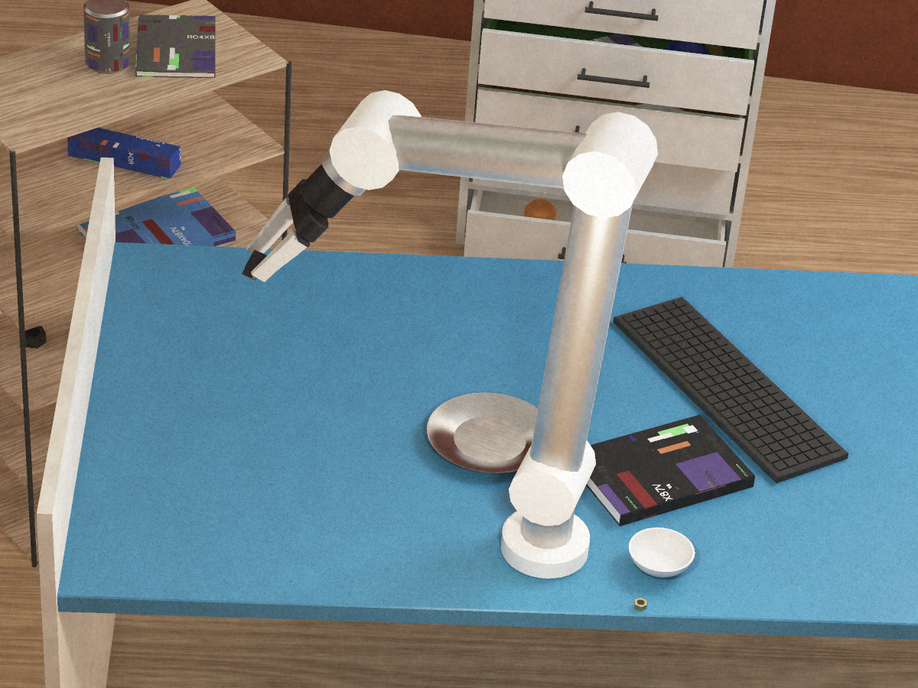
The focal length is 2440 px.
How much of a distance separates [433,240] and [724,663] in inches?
53.19

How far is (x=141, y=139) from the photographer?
407.7 cm

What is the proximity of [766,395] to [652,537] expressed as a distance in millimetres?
391

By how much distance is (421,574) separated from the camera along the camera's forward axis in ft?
10.883

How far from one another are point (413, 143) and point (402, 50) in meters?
2.772

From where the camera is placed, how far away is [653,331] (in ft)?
12.383

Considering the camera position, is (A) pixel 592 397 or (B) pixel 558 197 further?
(B) pixel 558 197

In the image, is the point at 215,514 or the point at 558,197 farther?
the point at 558,197

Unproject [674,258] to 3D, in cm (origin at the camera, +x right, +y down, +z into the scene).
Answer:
(44.5, -17.6, 503.4)

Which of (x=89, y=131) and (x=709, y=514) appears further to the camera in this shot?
(x=89, y=131)

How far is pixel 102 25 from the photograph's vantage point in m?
3.927

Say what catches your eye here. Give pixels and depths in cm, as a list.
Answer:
- keyboard [730,390]: 366.6 cm
- bowl [661,552]: 337.9 cm

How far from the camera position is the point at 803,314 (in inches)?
152.19

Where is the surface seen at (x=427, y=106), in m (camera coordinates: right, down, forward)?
(-0.073, -0.548, 5.625)

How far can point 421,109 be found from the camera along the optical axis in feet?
18.416

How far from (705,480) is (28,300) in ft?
4.058

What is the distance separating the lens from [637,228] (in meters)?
5.239

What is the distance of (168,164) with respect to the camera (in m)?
4.039
